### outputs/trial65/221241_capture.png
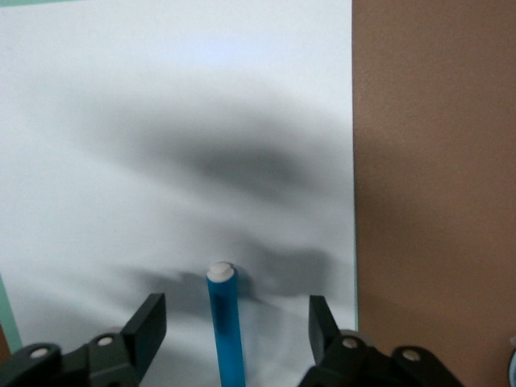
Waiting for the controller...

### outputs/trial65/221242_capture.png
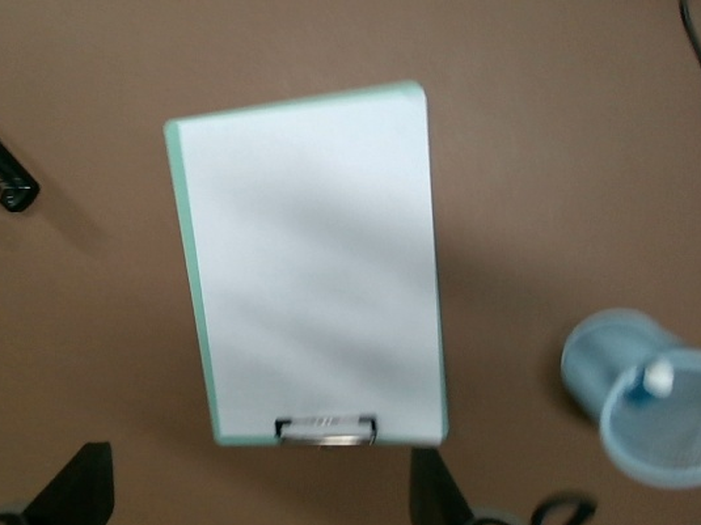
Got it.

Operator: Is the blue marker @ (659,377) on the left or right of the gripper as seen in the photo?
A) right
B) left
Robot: A
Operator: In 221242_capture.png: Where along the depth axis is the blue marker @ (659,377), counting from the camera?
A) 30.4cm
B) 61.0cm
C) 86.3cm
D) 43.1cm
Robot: A
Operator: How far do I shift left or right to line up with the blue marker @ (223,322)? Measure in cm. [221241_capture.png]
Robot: 0.9cm to the left.
